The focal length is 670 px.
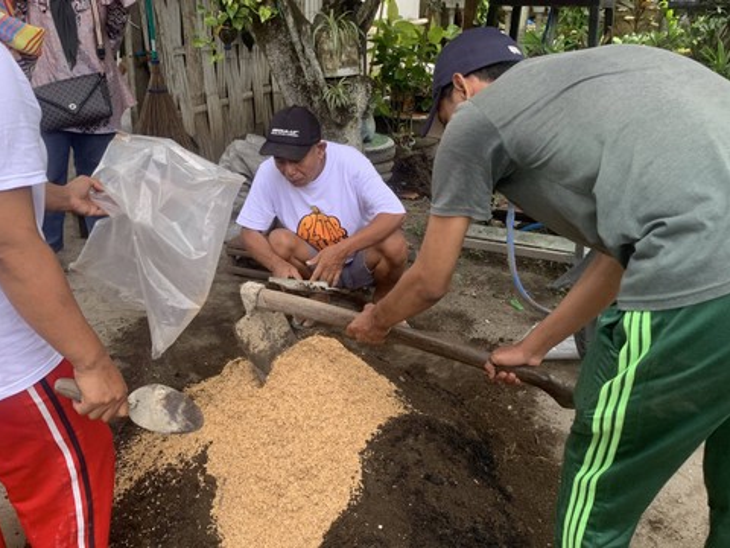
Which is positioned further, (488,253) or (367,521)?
(488,253)

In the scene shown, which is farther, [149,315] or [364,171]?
[364,171]

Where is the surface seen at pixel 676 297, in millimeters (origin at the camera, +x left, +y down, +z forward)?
(-553, 42, 1197)

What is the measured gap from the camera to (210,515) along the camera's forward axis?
6.59 ft

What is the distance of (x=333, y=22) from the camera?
4.09 metres

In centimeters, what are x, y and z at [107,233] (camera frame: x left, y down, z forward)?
(90, -14, 231)

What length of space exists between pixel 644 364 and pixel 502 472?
1.22 meters

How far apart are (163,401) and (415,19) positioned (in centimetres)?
827

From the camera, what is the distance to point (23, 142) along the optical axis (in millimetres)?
1125

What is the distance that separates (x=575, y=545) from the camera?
145 cm

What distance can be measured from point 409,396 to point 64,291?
5.05 ft

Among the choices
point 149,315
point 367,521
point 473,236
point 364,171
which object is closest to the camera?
point 367,521

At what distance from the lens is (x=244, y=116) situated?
5.37m

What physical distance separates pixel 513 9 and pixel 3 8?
3267mm

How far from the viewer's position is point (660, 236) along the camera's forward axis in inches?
47.8

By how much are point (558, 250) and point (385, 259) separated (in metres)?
1.28

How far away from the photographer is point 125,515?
6.75ft

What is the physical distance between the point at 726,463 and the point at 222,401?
1596 mm

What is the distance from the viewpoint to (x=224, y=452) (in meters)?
2.18

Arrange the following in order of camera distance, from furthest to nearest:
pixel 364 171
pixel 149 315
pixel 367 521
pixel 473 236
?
pixel 473 236 > pixel 364 171 > pixel 149 315 > pixel 367 521

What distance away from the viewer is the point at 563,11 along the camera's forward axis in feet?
24.4

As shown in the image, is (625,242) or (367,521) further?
(367,521)

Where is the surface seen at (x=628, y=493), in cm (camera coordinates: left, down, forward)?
(-54, 45, 138)
